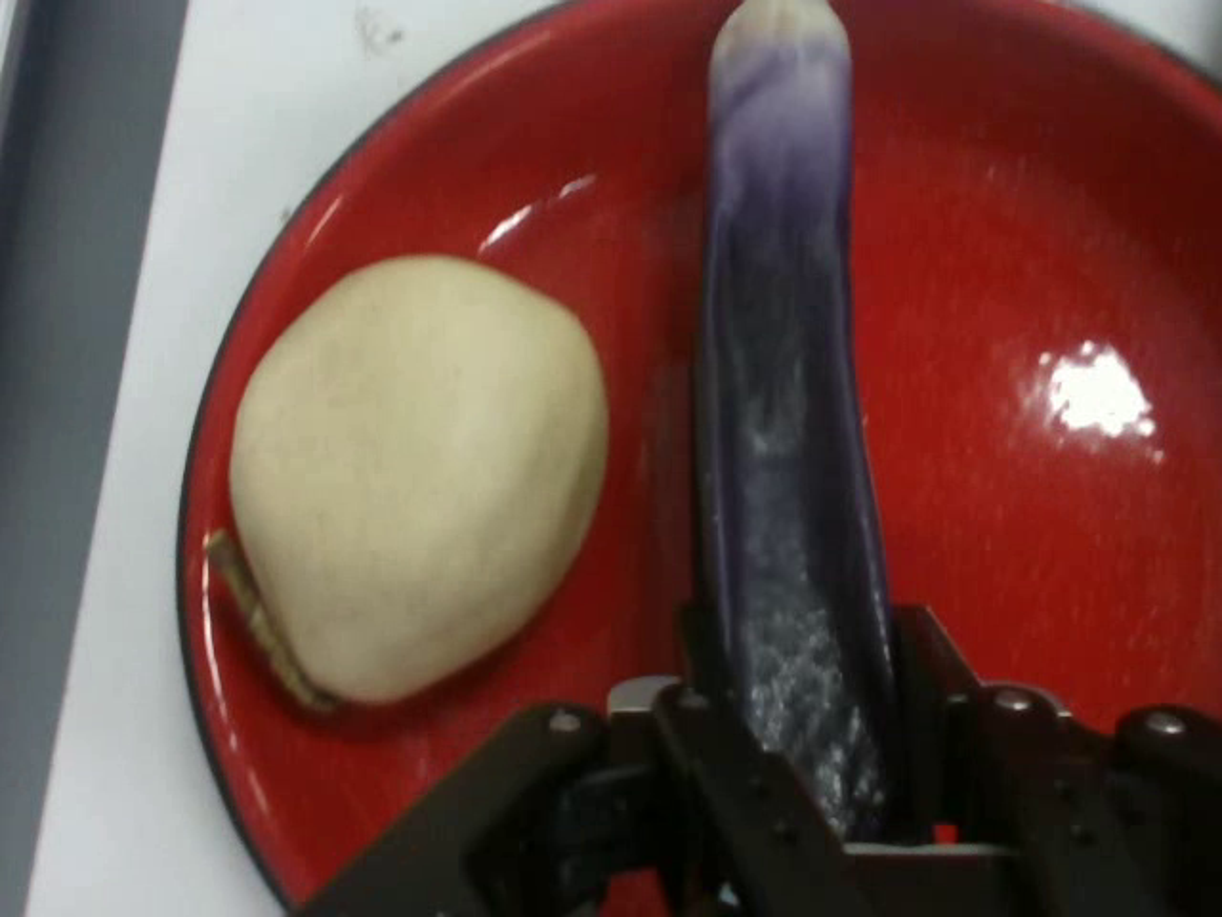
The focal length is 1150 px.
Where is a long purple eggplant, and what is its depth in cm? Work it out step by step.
Pixel: (795, 577)
Edge pixels: (697, 427), (857, 415)
Span in pixels = sqrt((857 - 697)^2 + (427 - 415)^2) = 160 px
Real span ≈ 2.6 cm
Distance from the camera = focal length * real span / span in pixels = 1150 * 2.6 / 160 = 18.7 cm
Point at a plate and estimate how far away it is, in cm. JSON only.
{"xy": [1037, 266], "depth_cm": 25.6}
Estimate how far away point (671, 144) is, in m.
0.278
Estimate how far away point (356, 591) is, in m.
0.212
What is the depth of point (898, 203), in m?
0.267
